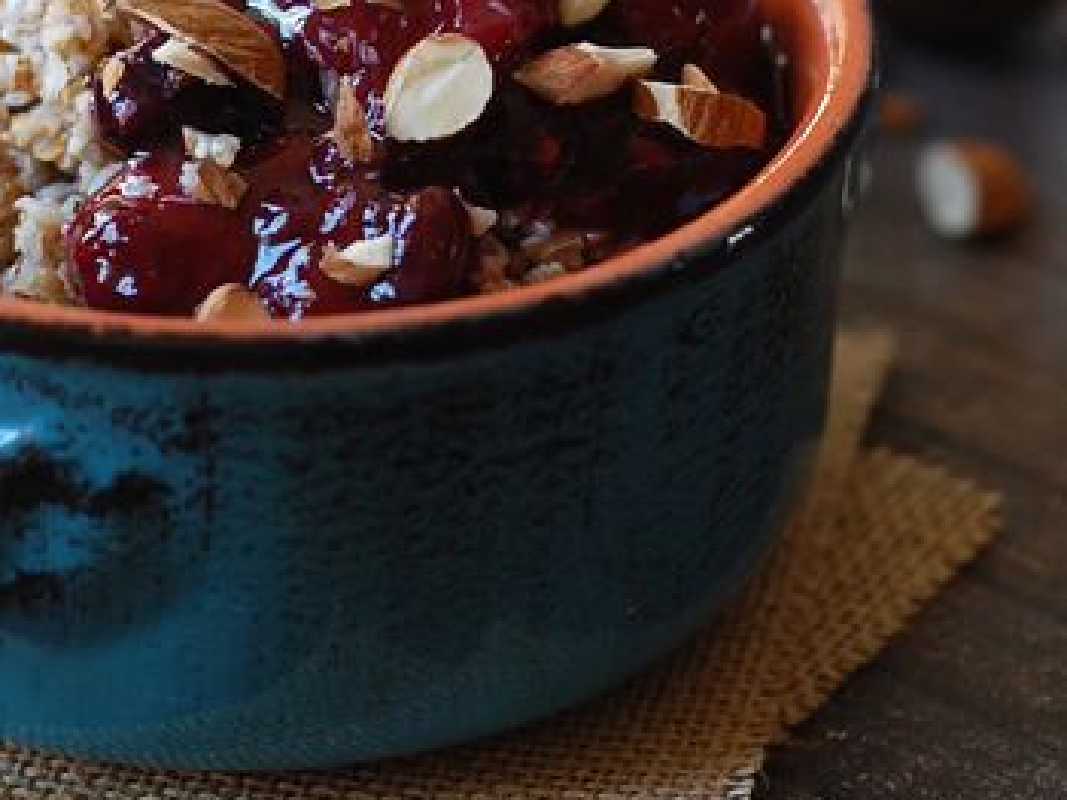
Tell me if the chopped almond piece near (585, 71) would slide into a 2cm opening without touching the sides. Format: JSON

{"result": true}

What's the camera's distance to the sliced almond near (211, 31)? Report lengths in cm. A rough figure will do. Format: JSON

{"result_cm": 42}

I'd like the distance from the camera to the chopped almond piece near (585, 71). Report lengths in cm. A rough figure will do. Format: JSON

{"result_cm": 42}

